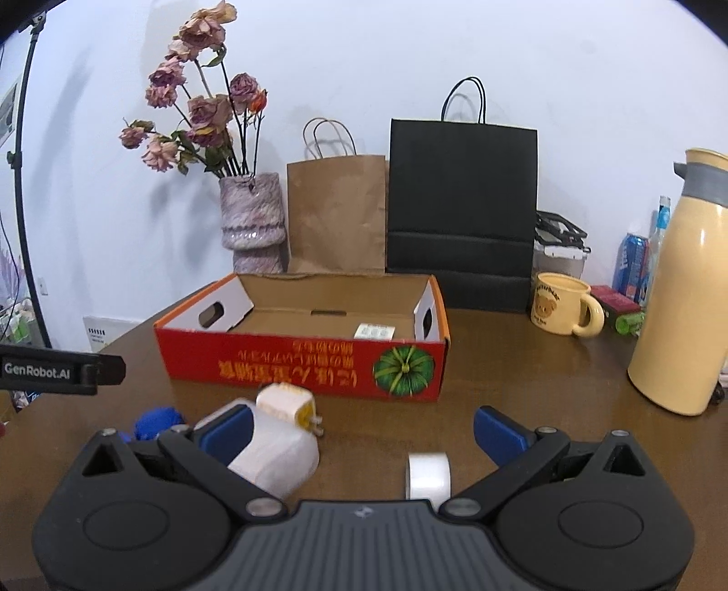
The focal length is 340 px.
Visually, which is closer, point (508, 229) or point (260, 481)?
point (260, 481)

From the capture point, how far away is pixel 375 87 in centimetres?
54.3

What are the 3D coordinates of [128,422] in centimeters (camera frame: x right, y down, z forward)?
(-25.3, 10.0, 28.6)

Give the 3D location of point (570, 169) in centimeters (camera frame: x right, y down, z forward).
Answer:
(41.1, -31.8, 53.0)

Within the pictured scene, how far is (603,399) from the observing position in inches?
12.41

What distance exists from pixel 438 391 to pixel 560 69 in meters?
0.673

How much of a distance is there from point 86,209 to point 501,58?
4.120 ft

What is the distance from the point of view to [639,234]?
54.0 cm

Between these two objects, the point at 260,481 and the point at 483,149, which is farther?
the point at 483,149

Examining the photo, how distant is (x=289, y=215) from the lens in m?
0.650

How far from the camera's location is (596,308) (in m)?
0.414

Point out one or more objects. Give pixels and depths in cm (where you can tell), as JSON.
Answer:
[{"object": "yellow mug", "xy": [562, 309], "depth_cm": 45.8}, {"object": "cream adapter", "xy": [287, 403], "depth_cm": 27.0}, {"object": "white roll", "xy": [428, 475], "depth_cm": 19.5}, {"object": "cream thermos", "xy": [683, 291]}]

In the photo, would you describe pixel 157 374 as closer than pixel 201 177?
Yes

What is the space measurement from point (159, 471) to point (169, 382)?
34.1cm

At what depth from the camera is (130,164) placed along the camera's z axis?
70.4 cm

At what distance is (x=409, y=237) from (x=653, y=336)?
1.339ft

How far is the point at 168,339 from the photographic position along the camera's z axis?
13.32 inches

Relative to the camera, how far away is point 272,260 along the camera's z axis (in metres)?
0.654
